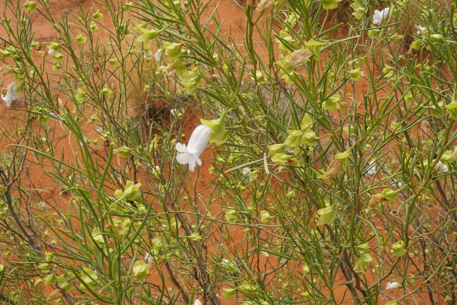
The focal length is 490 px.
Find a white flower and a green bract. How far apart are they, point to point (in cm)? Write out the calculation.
White flower: at (194, 147), depth ≈ 26.9 cm
Green bract: at (216, 130), depth ≈ 26.4 cm
Offset across the image ≈ 1.6 cm
Depth offset = 26.9 - 26.4 = 0.5 cm
Straight-line distance = √(offset across the image² + depth offset²) = √(1.6² + 0.5²) = 1.7 cm
